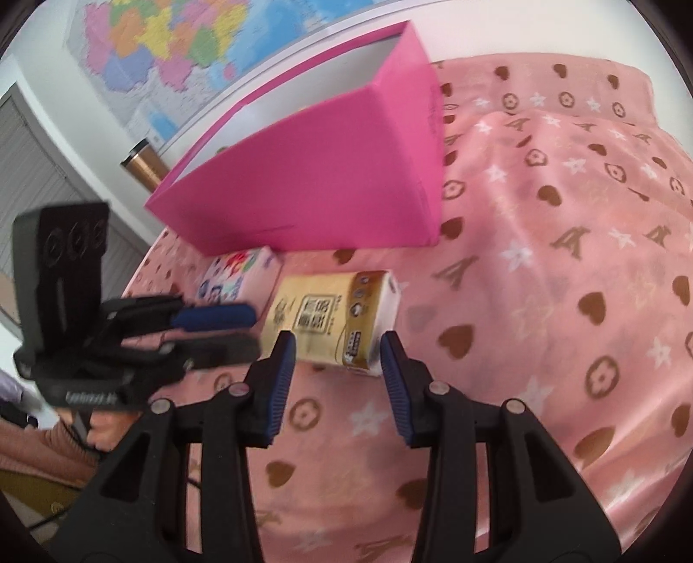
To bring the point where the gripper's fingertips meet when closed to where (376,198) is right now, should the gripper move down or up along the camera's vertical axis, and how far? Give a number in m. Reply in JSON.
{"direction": "up", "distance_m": 0.076}

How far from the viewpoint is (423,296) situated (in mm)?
143

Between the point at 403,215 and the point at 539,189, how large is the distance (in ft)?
0.322

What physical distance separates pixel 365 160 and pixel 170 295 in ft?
0.552

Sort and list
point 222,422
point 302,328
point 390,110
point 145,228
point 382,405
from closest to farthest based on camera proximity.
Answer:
point 222,422 < point 390,110 < point 382,405 < point 302,328 < point 145,228

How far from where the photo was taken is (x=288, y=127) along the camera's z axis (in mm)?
112

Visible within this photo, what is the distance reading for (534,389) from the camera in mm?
83

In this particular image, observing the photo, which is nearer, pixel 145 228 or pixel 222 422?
pixel 222 422

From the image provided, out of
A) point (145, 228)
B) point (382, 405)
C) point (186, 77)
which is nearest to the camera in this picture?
point (382, 405)

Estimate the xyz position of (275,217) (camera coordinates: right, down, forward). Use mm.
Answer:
(-43, -39, 185)

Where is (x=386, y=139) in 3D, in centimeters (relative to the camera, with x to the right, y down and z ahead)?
(2.2, -5.7, 10.4)

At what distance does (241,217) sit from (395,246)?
120 mm

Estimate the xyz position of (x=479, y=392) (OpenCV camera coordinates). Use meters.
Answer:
(0.064, 0.054, 0.097)

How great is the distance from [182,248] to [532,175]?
0.448 metres

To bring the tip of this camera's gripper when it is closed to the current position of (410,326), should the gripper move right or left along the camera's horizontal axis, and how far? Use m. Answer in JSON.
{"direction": "right", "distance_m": 0.038}

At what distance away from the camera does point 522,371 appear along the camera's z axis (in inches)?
3.58

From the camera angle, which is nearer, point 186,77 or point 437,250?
point 437,250

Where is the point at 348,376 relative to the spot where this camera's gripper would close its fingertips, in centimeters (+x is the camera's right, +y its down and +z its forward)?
(0.6, 2.0, 0.6)

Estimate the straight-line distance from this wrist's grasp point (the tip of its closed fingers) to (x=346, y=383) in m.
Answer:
0.024

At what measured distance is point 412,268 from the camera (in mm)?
158

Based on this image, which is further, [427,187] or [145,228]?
[145,228]

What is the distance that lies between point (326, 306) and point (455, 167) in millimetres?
149

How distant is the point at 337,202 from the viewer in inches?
6.00

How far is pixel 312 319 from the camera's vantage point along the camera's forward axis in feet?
0.452

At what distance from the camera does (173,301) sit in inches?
6.55

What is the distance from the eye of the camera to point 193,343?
0.115m

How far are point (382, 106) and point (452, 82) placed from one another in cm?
24.9
